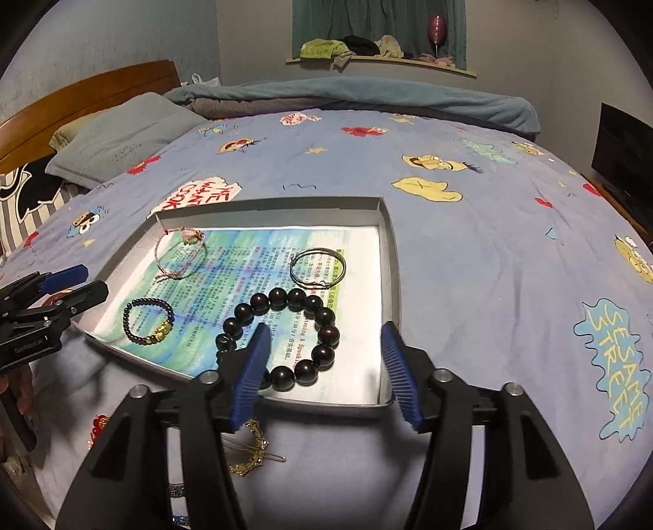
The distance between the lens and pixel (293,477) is 10 centimetres.
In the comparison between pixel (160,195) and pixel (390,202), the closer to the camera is pixel (390,202).
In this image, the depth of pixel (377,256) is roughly 22 centimetres.
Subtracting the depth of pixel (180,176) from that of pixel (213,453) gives -41 centimetres.
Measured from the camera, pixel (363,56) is 151 centimetres away.
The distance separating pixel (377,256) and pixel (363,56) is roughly 218 centimetres.
